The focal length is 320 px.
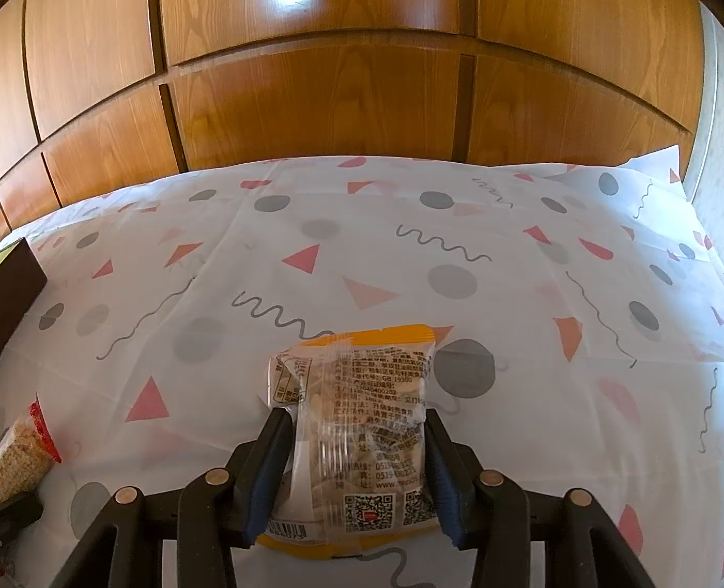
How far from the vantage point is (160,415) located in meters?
0.114

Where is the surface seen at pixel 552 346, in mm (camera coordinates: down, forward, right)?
(25, 143, 100)

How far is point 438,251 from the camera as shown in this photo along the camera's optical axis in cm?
20.4

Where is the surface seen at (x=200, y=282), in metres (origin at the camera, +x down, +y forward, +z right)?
(-0.009, 0.184, -0.102)

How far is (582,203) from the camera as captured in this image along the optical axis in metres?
0.289

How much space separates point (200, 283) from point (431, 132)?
304 mm

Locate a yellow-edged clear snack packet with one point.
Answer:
(354, 421)

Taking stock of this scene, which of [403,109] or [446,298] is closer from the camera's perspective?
[446,298]

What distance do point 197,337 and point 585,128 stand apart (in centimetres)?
45.6

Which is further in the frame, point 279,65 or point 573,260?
point 279,65

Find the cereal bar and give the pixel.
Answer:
[11, 462]

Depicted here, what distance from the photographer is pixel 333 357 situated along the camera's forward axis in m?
0.106

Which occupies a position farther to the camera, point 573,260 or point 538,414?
point 573,260

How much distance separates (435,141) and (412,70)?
9.3 cm

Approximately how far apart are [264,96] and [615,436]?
17.63 inches

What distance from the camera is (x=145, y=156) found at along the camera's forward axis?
1.231ft

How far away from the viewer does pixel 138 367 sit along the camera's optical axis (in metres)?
0.134

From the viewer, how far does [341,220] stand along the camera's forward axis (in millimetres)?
233

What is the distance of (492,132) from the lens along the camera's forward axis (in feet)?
1.061
